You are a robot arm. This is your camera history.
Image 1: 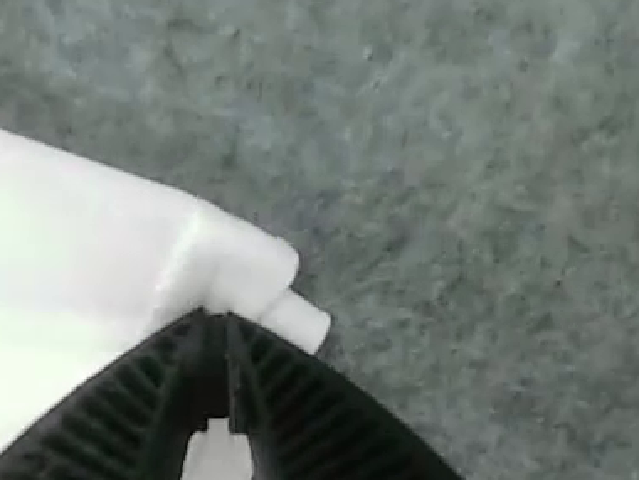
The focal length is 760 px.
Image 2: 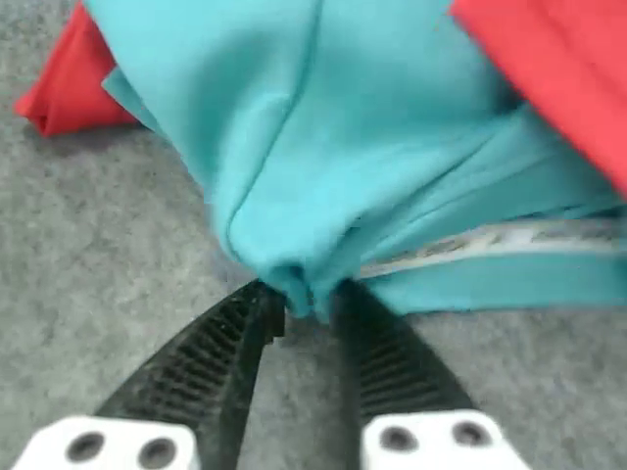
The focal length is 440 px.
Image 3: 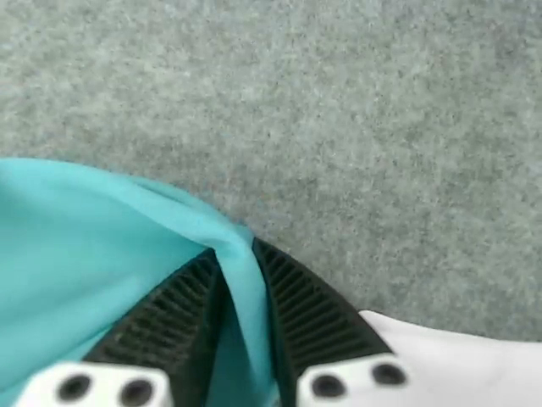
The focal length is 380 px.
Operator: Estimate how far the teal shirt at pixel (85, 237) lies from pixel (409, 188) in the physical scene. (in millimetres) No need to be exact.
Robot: 116 mm
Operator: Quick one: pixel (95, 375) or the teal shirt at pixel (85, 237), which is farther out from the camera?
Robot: the teal shirt at pixel (85, 237)
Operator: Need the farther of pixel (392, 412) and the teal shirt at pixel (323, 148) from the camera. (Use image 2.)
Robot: the teal shirt at pixel (323, 148)
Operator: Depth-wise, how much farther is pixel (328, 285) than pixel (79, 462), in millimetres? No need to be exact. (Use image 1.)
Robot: 37 mm
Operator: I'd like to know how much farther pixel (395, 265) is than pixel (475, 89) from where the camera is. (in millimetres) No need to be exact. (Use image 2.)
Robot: 21 mm
